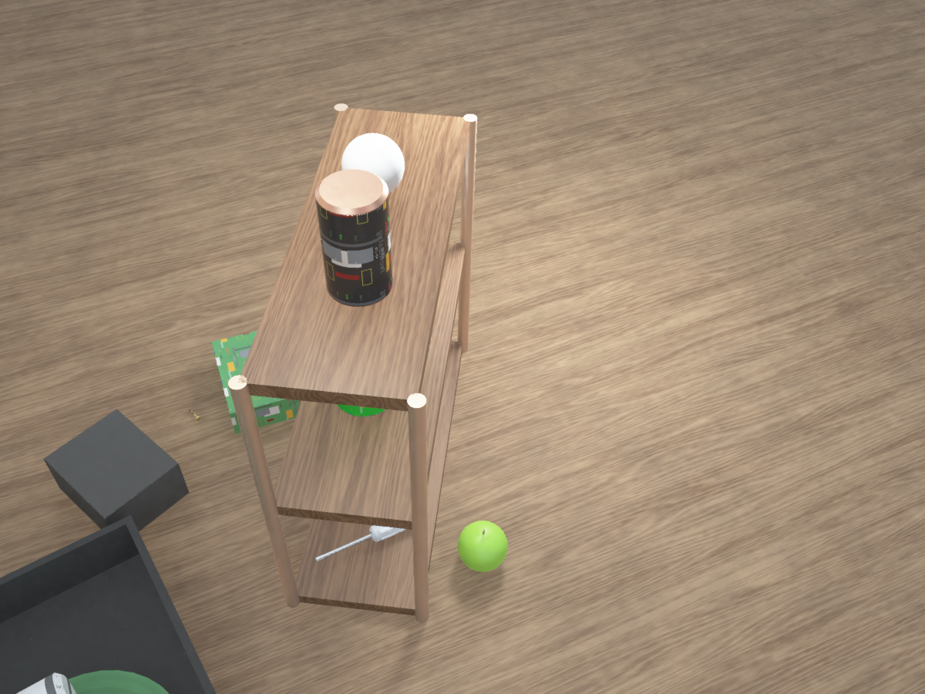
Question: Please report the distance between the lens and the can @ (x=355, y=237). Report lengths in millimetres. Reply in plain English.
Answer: It's about 793 mm away.

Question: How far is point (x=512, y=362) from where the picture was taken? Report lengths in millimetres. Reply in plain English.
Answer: Depth: 1390 mm.

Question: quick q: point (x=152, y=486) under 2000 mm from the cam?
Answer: Yes

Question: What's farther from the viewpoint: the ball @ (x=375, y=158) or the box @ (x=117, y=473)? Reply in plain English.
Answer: That would be the box.

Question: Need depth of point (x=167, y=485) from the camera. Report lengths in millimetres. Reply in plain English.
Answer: Close to 1166 mm.

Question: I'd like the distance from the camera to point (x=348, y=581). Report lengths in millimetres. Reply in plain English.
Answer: Maybe 1108 mm.

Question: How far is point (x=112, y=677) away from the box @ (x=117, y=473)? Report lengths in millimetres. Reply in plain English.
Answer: They're about 259 mm apart.

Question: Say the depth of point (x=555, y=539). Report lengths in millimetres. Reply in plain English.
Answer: Estimated at 1176 mm.

